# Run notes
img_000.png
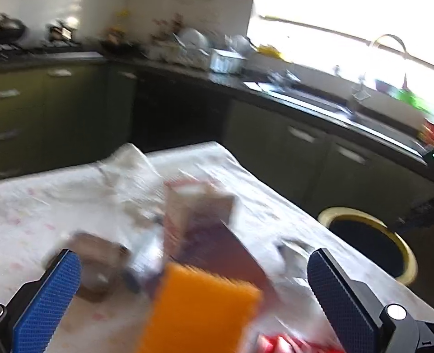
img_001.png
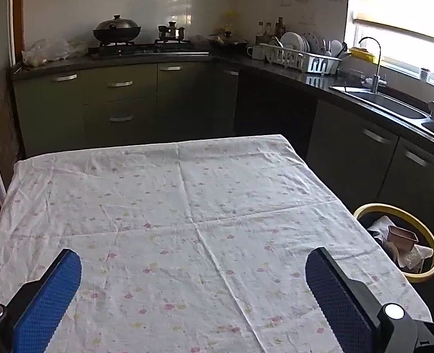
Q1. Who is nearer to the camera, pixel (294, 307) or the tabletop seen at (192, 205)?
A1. Pixel (294, 307).

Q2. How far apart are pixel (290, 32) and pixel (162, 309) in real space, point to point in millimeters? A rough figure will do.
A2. 1960 mm.

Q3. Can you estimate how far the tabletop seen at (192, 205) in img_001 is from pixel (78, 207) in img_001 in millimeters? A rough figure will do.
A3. 188 mm.

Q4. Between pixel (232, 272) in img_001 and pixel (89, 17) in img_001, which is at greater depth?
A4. Pixel (89, 17) in img_001.

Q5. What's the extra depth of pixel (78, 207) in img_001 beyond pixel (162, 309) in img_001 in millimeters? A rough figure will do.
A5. 131 mm.

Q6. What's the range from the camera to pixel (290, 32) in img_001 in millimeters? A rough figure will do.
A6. 1737 mm.

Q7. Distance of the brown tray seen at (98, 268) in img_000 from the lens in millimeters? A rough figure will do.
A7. 229 mm.

